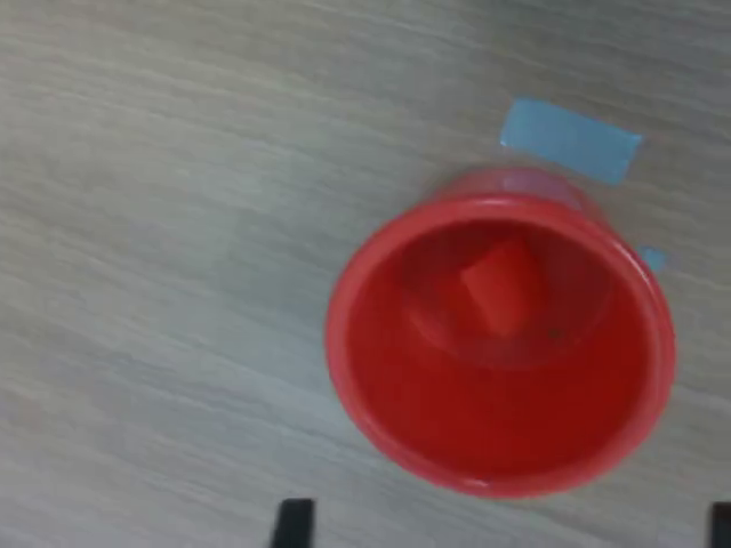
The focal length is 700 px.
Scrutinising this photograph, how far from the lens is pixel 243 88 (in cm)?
25.9

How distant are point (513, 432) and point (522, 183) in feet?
0.266

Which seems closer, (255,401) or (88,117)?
(88,117)

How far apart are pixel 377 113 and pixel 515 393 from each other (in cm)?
11.2

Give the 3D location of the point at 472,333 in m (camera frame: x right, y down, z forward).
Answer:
(0.041, 0.022, 0.268)

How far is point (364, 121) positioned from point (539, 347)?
0.346ft

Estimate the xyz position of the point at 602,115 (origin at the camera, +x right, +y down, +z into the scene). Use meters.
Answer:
(0.079, -0.053, 0.234)

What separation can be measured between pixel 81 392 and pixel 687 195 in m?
0.273

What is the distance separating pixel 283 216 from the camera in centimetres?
27.4

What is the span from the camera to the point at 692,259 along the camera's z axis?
244 millimetres

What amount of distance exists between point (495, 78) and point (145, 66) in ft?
0.427

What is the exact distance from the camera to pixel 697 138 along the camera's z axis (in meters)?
0.230

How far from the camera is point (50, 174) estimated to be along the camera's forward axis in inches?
11.51

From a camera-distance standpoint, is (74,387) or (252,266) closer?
(252,266)

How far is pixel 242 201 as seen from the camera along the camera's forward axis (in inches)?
10.87

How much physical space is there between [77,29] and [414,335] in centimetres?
17.2

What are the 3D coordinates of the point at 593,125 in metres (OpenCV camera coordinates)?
(0.077, -0.051, 0.235)

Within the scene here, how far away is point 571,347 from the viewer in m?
0.255

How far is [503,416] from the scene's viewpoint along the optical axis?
23.8cm

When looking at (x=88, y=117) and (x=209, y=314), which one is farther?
(x=209, y=314)

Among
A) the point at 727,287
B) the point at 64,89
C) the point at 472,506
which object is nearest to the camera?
the point at 727,287

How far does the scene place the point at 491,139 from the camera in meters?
0.245

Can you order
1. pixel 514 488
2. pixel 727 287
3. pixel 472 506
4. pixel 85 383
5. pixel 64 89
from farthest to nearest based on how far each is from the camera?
pixel 85 383
pixel 472 506
pixel 64 89
pixel 727 287
pixel 514 488
